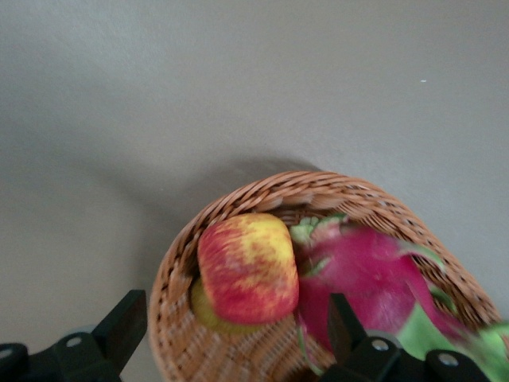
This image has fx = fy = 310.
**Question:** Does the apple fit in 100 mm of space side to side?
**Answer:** Yes.

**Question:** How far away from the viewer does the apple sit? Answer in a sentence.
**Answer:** The apple sits about 172 mm away.

